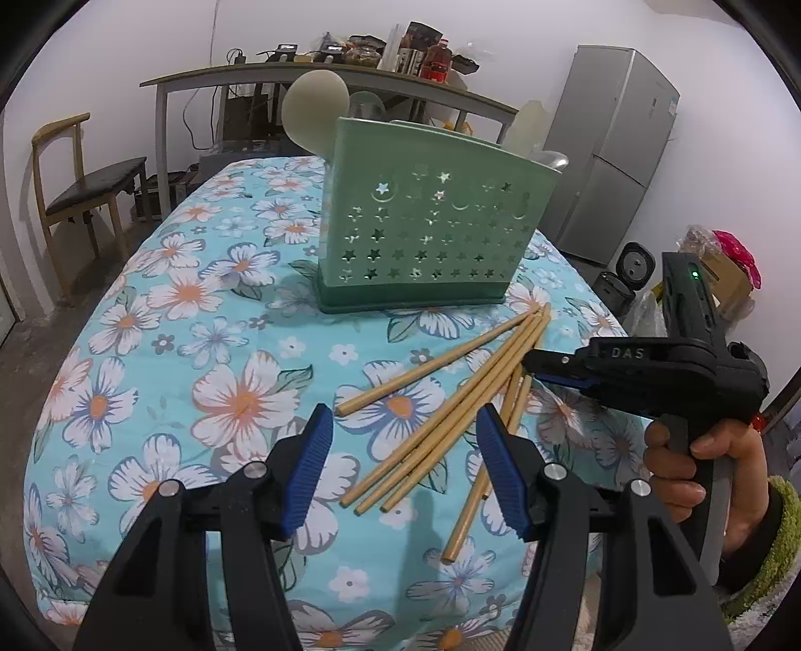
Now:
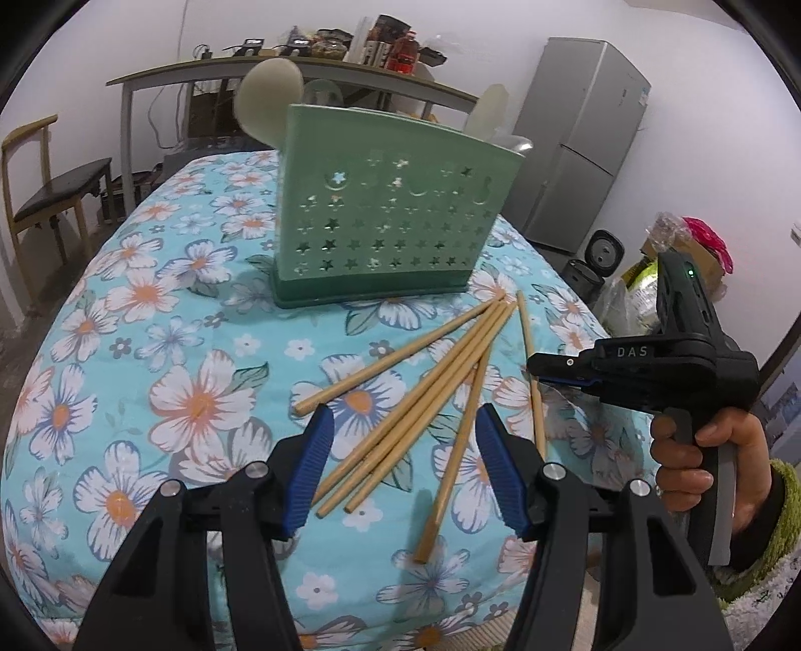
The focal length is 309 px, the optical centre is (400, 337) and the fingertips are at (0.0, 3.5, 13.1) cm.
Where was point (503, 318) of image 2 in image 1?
[538, 331]
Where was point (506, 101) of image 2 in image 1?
[544, 119]
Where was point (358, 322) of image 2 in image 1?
[400, 330]
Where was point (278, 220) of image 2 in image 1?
[323, 228]
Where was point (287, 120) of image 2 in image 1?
[335, 133]
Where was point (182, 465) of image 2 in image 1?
[224, 460]
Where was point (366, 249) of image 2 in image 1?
[409, 259]
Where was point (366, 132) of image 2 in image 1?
[412, 147]
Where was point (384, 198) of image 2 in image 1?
[428, 211]
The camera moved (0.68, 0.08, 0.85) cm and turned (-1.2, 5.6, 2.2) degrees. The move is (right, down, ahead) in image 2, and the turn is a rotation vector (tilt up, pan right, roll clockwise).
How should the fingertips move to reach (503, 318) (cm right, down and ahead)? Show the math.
Match in image 1: (538, 331)
Lens distortion: small
Corrected for the turn = (538, 331) rotated by (1.2, -5.6, -2.2) degrees = (503, 320)
Shift in y = 320 - 318 = 2 px, too small to triangulate
Estimated depth: about 26.0 cm
Right of the camera: about 9.0 cm
Down from the camera: about -1.7 cm
Offset = (right, down, depth) - fingertips = (9.0, -1.7, 26.0) - (0.0, 3.5, 13.1) = (9.0, -5.2, 12.9) cm
Between the fingers? no
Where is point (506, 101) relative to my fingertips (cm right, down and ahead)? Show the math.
Match in image 1: (544, 119)
Lens distortion: too large to triangulate
Estimated depth: about 17.5 cm
Right of the camera: about 8.1 cm
Down from the camera: about -18.1 cm
Offset = (right, down, depth) - fingertips = (8.1, -18.1, 17.5) - (0.0, 3.5, 13.1) = (8.1, -21.6, 4.4) cm
Between the fingers? no
